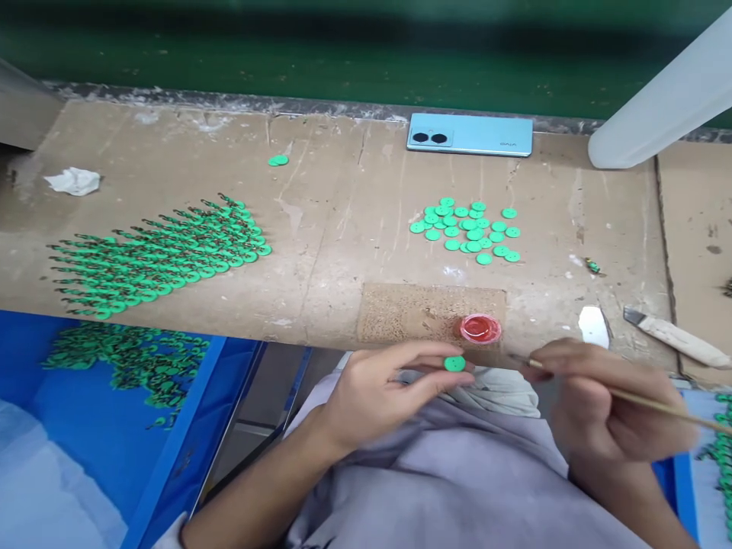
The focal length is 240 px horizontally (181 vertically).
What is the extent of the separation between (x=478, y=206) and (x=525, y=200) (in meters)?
0.062

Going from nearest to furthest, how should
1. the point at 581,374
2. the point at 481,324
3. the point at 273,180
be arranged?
the point at 581,374 → the point at 481,324 → the point at 273,180

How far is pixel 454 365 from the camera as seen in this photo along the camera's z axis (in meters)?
0.184

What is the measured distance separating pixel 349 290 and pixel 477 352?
0.546 feet

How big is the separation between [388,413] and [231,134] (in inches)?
18.57

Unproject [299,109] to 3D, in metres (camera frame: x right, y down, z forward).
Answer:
(-0.092, -0.306, 0.352)

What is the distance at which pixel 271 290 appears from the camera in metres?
0.297

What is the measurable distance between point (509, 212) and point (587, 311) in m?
0.174

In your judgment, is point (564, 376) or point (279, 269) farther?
point (279, 269)

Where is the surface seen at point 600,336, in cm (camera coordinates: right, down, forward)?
(25.7, 9.0, 23.6)

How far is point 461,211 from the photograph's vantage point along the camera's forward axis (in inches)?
11.25

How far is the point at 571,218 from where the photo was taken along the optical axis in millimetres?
269

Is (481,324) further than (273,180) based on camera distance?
No

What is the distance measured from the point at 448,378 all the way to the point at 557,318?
0.553 feet

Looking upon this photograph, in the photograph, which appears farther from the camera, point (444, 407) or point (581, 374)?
point (444, 407)

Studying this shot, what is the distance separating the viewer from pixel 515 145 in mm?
291

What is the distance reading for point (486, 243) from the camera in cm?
27.4

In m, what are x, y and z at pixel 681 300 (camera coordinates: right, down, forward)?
(0.353, 0.038, 0.229)

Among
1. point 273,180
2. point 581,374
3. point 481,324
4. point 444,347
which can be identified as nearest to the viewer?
point 581,374

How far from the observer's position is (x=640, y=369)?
0.337ft

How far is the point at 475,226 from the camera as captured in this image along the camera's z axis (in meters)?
0.280

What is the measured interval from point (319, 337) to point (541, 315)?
0.249 metres

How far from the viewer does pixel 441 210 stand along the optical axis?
0.950ft
